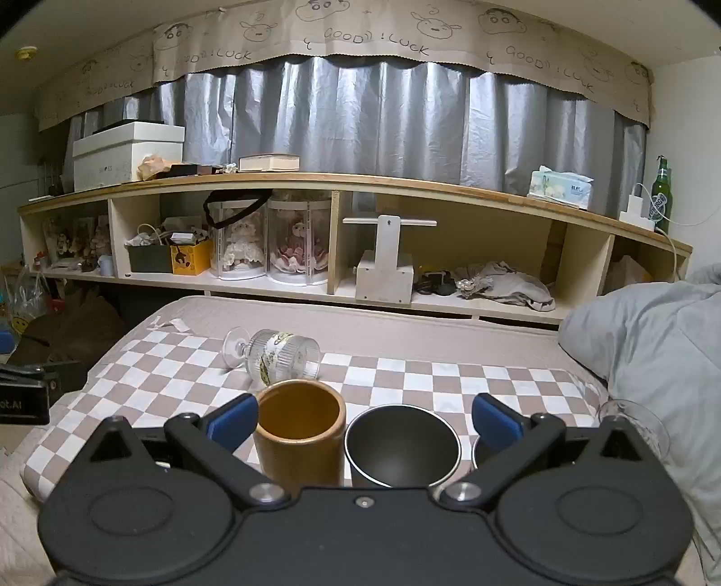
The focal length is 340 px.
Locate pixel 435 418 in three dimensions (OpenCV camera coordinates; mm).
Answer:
(54, 84, 253)

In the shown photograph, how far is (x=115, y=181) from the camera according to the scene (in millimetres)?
710

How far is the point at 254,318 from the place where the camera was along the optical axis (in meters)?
0.704

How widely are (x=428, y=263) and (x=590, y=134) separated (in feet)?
2.390

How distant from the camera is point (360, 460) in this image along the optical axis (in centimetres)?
24.3

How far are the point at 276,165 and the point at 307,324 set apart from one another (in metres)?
0.389

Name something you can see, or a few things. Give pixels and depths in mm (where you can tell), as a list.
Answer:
- upright brown cup [299, 432]
- grey pillow [649, 342]: 459 mm
- upright dark metal cup [403, 443]: 259 mm

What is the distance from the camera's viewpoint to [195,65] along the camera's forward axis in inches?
32.08

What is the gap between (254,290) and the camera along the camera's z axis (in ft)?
2.684

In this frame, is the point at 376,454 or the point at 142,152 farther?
the point at 142,152

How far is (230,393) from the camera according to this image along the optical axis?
40.5cm

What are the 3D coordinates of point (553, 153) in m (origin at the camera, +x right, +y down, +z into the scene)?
(0.614, -0.525, 0.897)

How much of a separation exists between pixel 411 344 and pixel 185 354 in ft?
1.359

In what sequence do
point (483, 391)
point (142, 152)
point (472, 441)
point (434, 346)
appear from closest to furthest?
point (472, 441) < point (483, 391) < point (434, 346) < point (142, 152)

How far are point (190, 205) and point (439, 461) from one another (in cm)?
111.7

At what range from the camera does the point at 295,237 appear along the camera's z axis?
0.856m

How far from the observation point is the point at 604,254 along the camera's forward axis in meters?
0.706

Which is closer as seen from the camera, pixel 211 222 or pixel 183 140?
pixel 211 222
